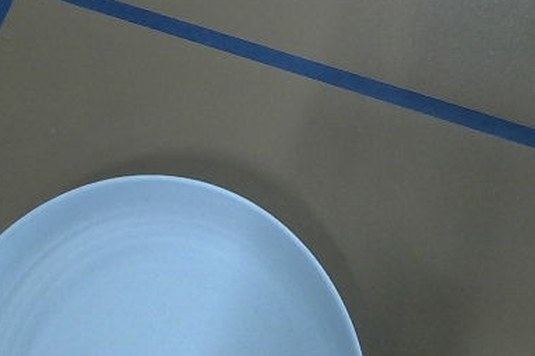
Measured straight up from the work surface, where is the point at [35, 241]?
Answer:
0.018 meters.
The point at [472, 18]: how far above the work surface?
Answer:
0.000 meters.
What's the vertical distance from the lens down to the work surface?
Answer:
0.352 meters.
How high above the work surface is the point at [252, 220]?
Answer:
0.022 meters.
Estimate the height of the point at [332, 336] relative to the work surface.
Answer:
0.017 meters.
